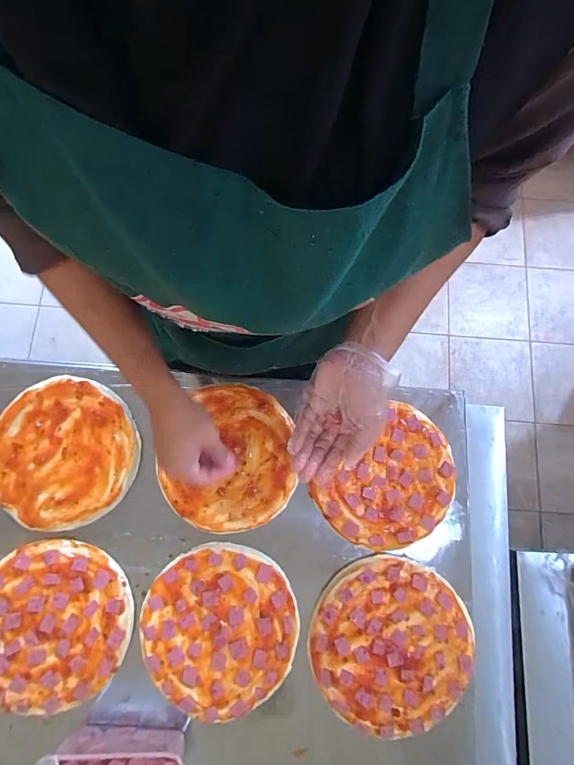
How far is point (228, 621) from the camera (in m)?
0.480
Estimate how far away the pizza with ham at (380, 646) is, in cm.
48.0
